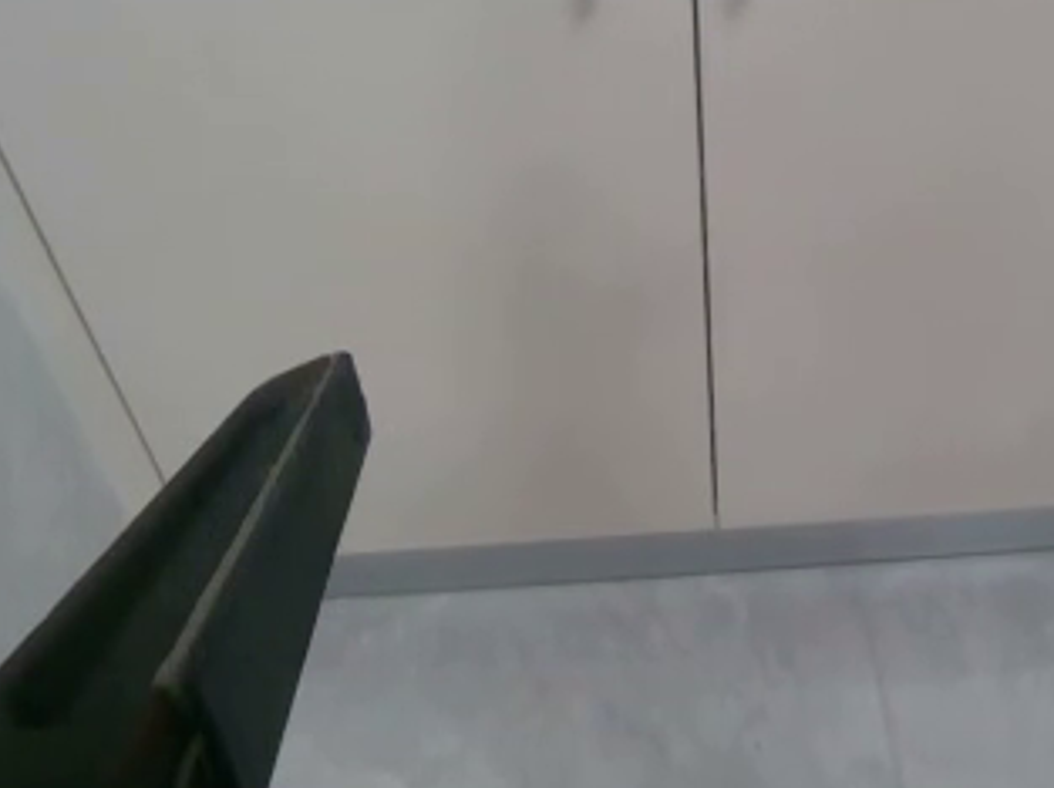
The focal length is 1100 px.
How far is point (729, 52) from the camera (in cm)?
57.1
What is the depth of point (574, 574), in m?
0.941
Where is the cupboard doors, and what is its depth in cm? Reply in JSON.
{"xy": [459, 119], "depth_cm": 58.7}
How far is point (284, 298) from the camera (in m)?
0.662
